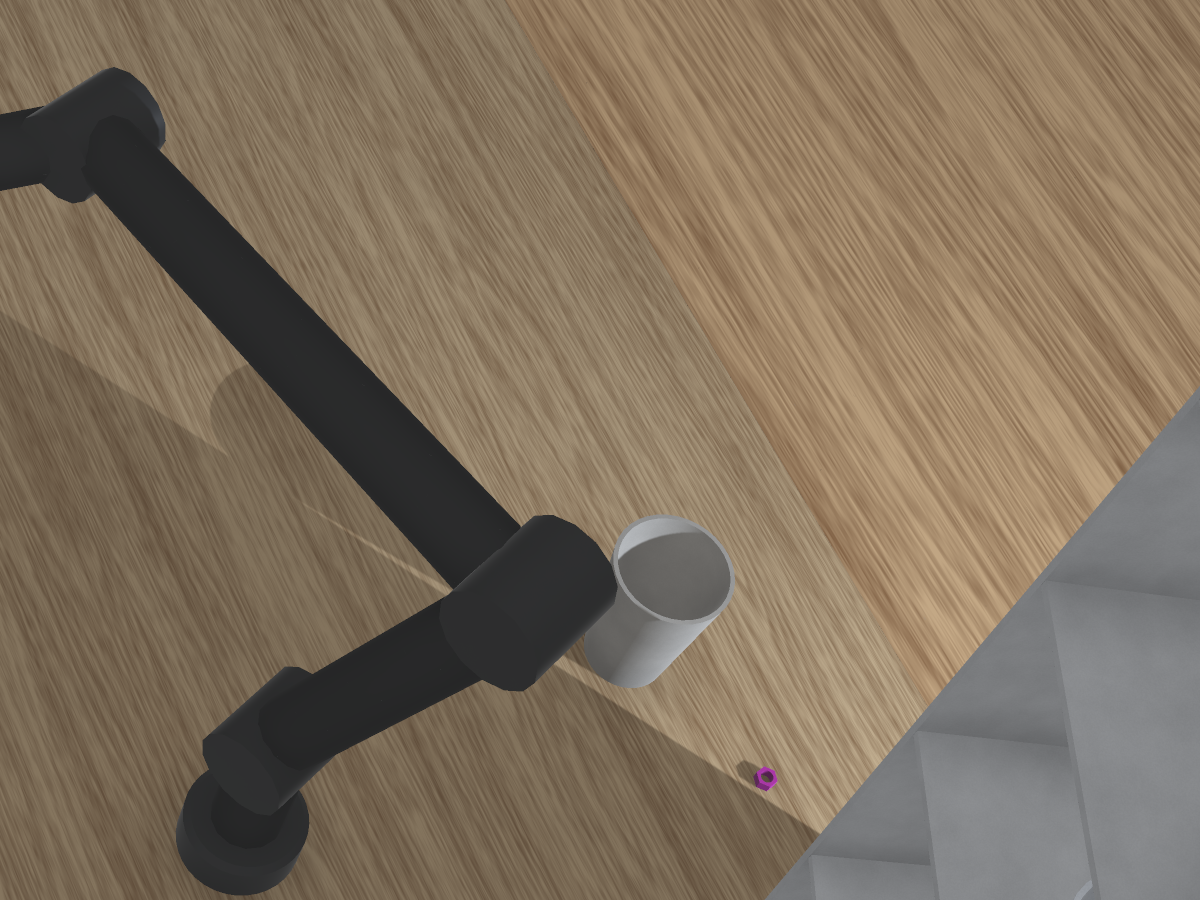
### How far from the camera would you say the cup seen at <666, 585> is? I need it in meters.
1.56 m

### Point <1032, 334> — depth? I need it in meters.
2.93 m

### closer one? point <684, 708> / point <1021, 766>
Point <1021, 766>

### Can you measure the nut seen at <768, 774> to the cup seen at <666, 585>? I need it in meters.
0.14 m

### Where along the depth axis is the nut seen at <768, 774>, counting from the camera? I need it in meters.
1.55 m

